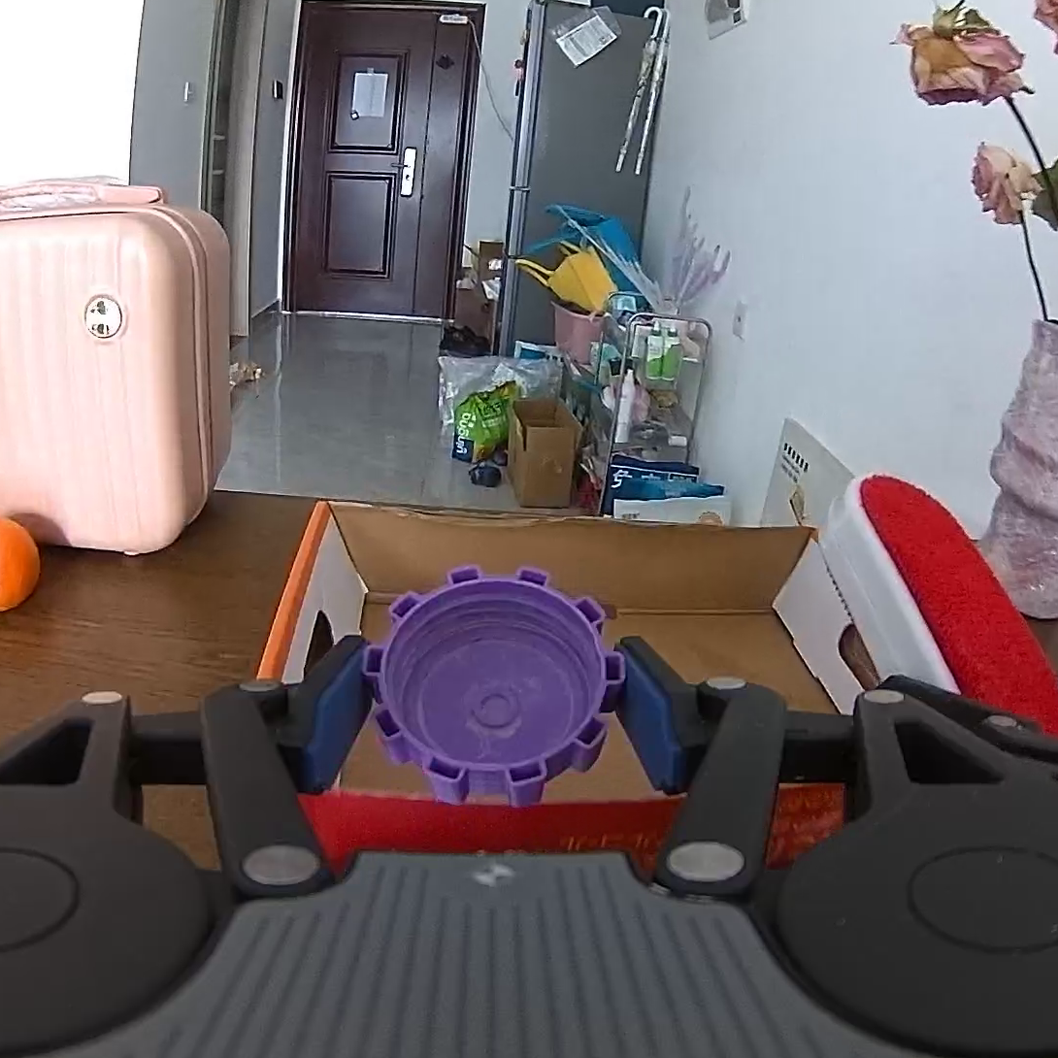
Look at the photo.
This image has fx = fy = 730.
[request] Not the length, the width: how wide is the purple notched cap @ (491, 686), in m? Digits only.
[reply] 0.046
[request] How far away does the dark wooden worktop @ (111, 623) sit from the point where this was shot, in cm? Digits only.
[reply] 39.9
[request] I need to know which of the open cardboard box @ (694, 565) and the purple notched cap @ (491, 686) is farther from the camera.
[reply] open cardboard box
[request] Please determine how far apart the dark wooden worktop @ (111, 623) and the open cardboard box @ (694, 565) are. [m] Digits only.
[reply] 0.375
